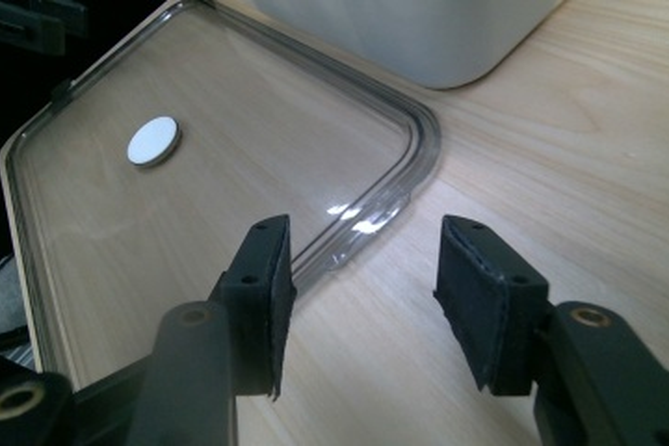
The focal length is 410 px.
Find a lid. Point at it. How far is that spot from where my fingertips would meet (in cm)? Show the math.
Where the fingertips would meet: at (361, 245), depth ≈ 11.2 cm
Lid: at (300, 142), depth ≈ 19.9 cm
Forward = object depth − fingertip depth = 19.9 − 11.2 = 8.7 cm
Right of the fingertips ≈ -2.4 cm
Down from the fingertips ≈ -4.6 cm
Total distance = √(forward² + right² + down²) = √(8.7² + (-2.4)² + (-4.6)²) = 10.1 cm
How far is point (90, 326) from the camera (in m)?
0.19
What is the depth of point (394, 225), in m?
0.16
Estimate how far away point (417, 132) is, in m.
0.17
